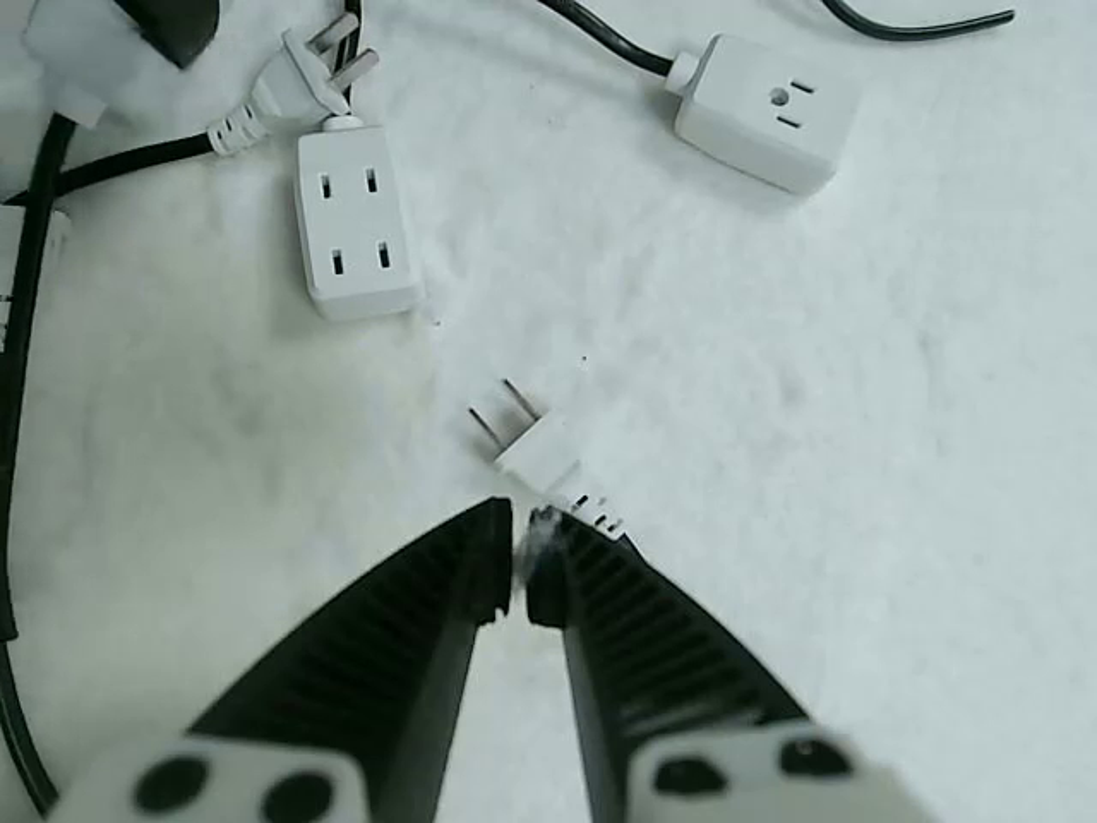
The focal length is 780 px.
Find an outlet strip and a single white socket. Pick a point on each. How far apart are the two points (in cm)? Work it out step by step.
Outlet strip: at (352, 223), depth ≈ 20.5 cm
Single white socket: at (772, 112), depth ≈ 22.1 cm
Difference across the image ≈ 12.0 cm
Depth difference = 22.1 − 20.5 = 1.6 cm
Total distance = √(difference across the image² + depth difference²) = √(12.0² + 1.6²) = 12.1 cm
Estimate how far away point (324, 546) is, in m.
0.209
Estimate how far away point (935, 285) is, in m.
0.237
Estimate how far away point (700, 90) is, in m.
0.220
